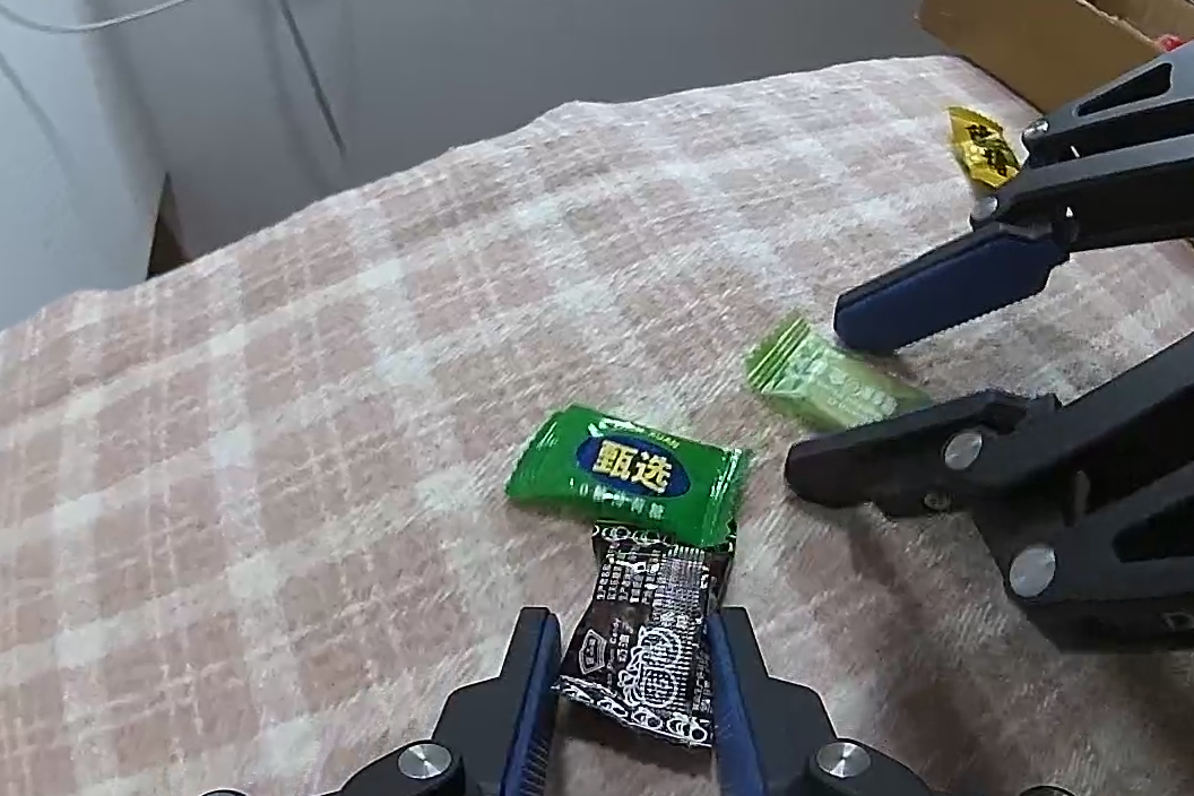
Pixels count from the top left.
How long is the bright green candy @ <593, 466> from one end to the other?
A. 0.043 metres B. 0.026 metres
A

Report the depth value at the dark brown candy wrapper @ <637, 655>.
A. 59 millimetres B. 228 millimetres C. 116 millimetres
C

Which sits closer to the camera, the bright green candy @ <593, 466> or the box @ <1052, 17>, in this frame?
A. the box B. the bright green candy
B

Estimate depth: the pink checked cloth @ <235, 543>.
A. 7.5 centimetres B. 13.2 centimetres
B

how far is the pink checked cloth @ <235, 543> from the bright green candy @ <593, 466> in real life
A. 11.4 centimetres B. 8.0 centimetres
B

